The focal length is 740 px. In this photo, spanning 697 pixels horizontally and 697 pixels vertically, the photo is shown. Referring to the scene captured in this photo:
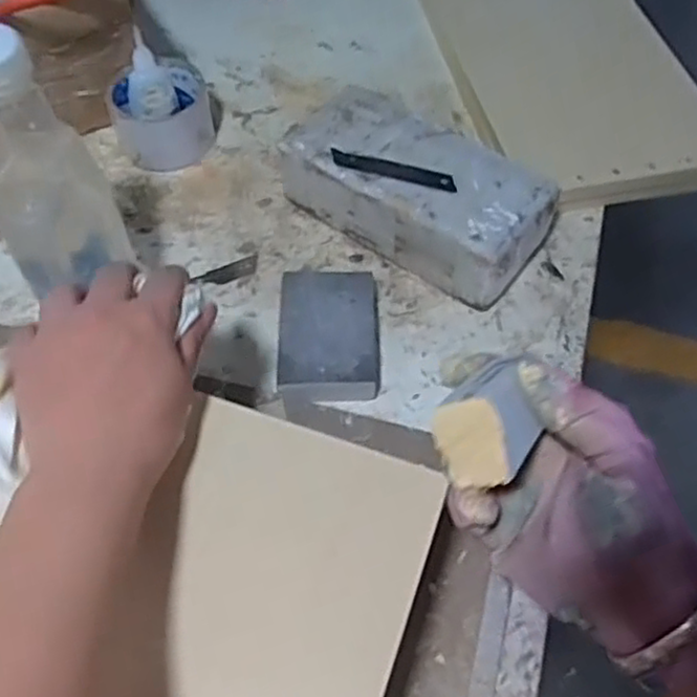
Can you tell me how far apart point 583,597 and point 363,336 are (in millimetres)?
265

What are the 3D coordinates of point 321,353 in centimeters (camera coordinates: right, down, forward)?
(-1.9, 0.4, 52.3)

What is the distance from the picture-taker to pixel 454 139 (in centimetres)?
59.4

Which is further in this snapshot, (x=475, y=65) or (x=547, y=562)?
(x=475, y=65)

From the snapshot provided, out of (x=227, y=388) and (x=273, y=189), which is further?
(x=273, y=189)

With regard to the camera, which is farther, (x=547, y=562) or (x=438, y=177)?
(x=438, y=177)

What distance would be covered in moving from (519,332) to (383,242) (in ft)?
0.419

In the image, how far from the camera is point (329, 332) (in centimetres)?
53.4

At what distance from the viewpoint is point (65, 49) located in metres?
0.618

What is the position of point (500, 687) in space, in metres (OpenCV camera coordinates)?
(0.087, 0.194, 0.425)

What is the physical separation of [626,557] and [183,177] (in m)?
0.505

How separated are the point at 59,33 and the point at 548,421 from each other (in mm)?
523

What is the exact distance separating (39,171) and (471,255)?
290mm

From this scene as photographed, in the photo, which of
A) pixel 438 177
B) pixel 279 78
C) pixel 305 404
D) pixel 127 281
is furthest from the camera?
pixel 279 78

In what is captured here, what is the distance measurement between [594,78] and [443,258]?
0.325 metres

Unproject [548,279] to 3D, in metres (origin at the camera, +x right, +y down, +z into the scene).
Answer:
(0.161, -0.056, 0.596)

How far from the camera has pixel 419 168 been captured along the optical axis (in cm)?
56.8

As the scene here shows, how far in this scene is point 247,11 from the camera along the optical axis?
0.798 metres

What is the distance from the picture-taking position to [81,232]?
0.467m

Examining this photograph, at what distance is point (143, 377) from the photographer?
33.6 centimetres

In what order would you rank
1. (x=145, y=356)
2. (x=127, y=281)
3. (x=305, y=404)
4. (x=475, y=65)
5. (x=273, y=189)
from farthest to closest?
1. (x=475, y=65)
2. (x=273, y=189)
3. (x=305, y=404)
4. (x=127, y=281)
5. (x=145, y=356)

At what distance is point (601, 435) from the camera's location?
0.307 meters

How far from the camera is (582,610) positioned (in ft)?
1.024
